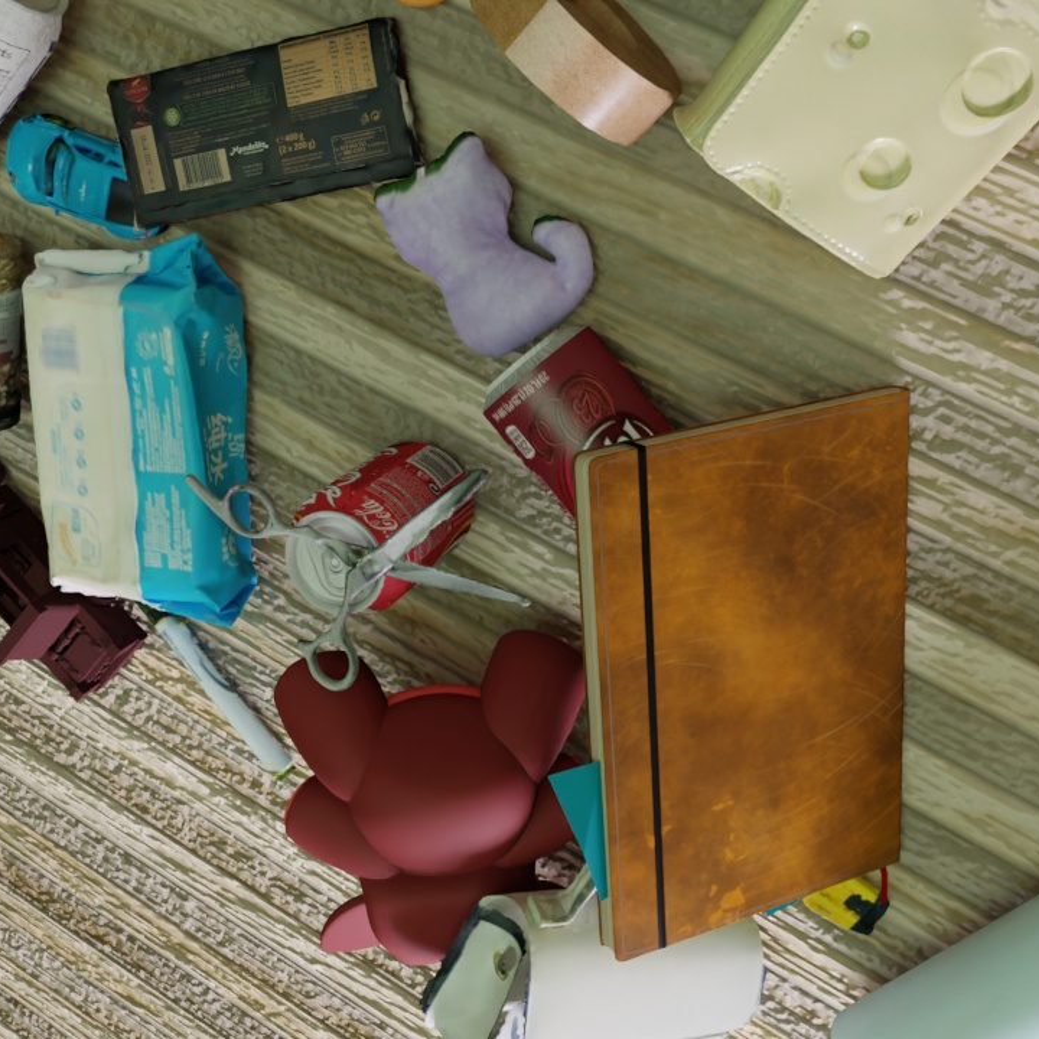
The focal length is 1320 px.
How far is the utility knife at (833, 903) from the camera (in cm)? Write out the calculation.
Opposite edges: (550, 783), (890, 907)
Physical size across the line of sight ≈ 18.4 cm
Size in pixels = √((890 − 550)² + (907 − 783)²) = 362 px
Distance = focal length × physical size ÷ size in pixels = 1320 × 18.4 ÷ 362 = 67.1 cm
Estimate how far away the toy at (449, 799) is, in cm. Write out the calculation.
Opposite edges: (572, 646), (325, 949)
Physical size across the line of sight ≈ 20.1 cm
Size in pixels = √((572 − 325)² + (949 − 646)²) = 391 px
Distance = focal length × physical size ÷ size in pixels = 1320 × 20.1 ÷ 391 = 67.9 cm
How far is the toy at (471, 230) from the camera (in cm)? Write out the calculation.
Opposite edges: (433, 160), (554, 327)
Physical size across the line of sight ≈ 9.6 cm
Size in pixels = √((554 − 433)² + (327 − 160)²) = 206 px
Distance = focal length × physical size ÷ size in pixels = 1320 × 9.6 ÷ 206 = 61.5 cm
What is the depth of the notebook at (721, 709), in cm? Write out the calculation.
Opposite edges: (731, 419), (760, 913)
Physical size across the line of sight ≈ 21.8 cm
Size in pixels = √((760 − 731)² + (913 − 419)²) = 495 px
Distance = focal length × physical size ÷ size in pixels = 1320 × 21.8 ÷ 495 = 58.1 cm
